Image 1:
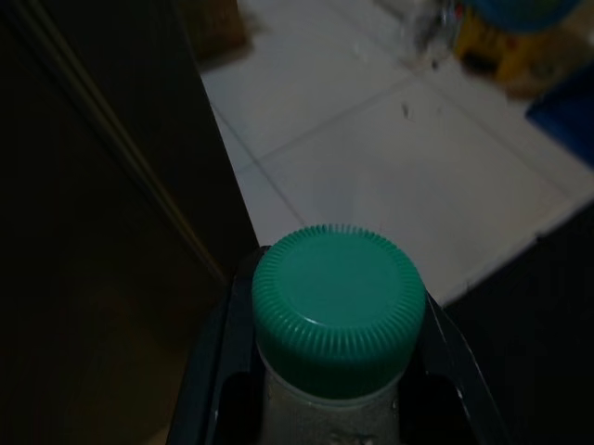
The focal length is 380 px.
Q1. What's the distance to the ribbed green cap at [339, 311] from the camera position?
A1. The camera is separated from the ribbed green cap at [339, 311] by 0.063 meters.

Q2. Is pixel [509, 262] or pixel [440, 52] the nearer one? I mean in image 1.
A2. Between pixel [440, 52] and pixel [509, 262], the nearer to the camera turns out to be pixel [509, 262].

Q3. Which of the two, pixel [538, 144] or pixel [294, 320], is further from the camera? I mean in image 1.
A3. Of the pair pixel [538, 144] and pixel [294, 320], the one farther out is pixel [538, 144].

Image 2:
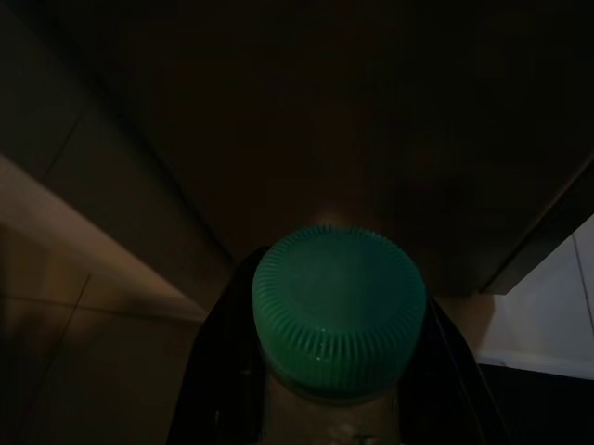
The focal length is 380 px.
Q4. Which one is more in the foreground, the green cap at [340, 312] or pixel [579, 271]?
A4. Of the two, the green cap at [340, 312] and pixel [579, 271], the one nearest the camera is the green cap at [340, 312].

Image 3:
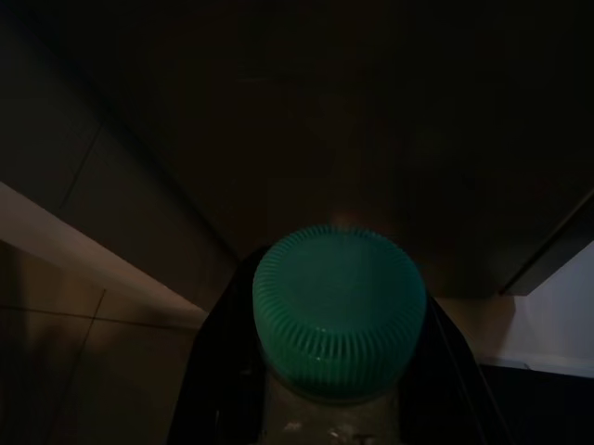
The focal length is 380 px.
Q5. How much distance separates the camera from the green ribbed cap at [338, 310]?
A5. The depth at the green ribbed cap at [338, 310] is 0.066 meters.

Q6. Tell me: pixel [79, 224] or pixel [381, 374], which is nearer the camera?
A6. Of pixel [79, 224] and pixel [381, 374], nearest the camera position is pixel [381, 374].

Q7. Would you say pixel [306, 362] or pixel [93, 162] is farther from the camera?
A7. Of pixel [306, 362] and pixel [93, 162], the more distant from the viewpoint is pixel [93, 162].

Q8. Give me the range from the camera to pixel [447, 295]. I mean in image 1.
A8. Pixel [447, 295] has a depth from the camera of 0.839 meters.

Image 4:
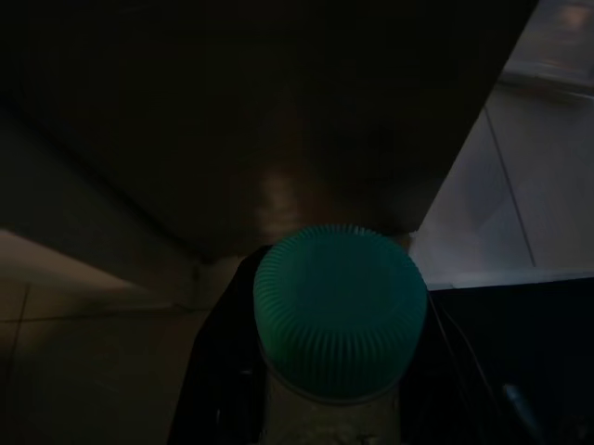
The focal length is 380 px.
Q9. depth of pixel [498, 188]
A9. Pixel [498, 188] lies at roughly 0.903 meters from the camera.

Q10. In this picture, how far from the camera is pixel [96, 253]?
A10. In this image, the depth of pixel [96, 253] is roughly 0.571 meters.

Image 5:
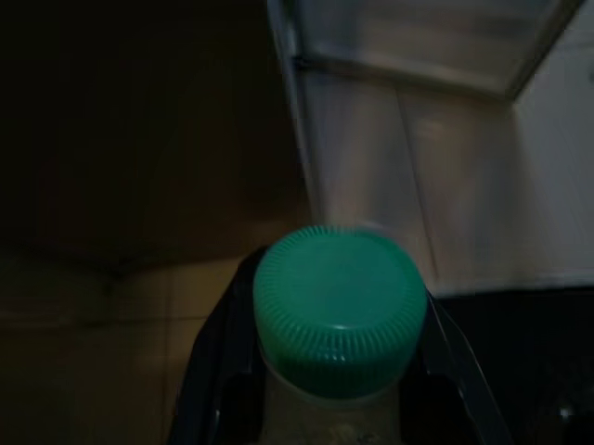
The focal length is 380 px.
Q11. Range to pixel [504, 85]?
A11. The depth of pixel [504, 85] is 0.849 meters.

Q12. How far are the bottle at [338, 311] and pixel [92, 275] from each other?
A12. Pixel [92, 275] lies at a distance from the bottle at [338, 311] of about 0.976 meters.

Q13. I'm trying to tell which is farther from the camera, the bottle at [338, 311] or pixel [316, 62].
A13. Of the two, the bottle at [338, 311] and pixel [316, 62], the farther is pixel [316, 62].

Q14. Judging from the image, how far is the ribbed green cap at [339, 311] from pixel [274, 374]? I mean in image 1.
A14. Going straight from the ribbed green cap at [339, 311] to pixel [274, 374] covers 0.018 meters.

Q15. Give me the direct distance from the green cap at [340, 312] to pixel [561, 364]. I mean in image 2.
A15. Pixel [561, 364] lies at a distance from the green cap at [340, 312] of about 0.908 meters.

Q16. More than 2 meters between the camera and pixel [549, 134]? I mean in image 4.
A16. Nope

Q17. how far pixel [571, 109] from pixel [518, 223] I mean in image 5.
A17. The actual distance between pixel [571, 109] and pixel [518, 223] is close to 0.330 meters.

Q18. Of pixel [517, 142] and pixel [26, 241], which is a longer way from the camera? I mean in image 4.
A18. Looking at pixel [517, 142] and pixel [26, 241], the one further back is pixel [517, 142].

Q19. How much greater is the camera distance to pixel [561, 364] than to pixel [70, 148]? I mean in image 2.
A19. The distance from the camera to pixel [561, 364] minus the distance to pixel [70, 148] comes out to 0.342 meters.

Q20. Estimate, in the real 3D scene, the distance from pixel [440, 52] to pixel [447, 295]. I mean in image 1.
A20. Measured in 3D, the distance from pixel [440, 52] to pixel [447, 295] is 0.794 meters.

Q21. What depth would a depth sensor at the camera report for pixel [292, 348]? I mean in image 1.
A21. The estimated depth of pixel [292, 348] from the camera is 0.061 meters.

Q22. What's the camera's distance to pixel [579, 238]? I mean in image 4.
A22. The estimated depth of pixel [579, 238] from the camera is 0.837 meters.

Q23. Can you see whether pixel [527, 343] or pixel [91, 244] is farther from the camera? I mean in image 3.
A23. Of pixel [527, 343] and pixel [91, 244], the one farther from the camera is pixel [527, 343].

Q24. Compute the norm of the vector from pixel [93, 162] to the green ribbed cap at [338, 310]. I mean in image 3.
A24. Between pixel [93, 162] and the green ribbed cap at [338, 310], the distance is 0.461 meters.

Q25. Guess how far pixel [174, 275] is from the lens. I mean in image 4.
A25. The depth of pixel [174, 275] is 0.841 meters.

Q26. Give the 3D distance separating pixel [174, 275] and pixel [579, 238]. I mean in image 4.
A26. Between pixel [174, 275] and pixel [579, 238], the distance is 0.907 meters.

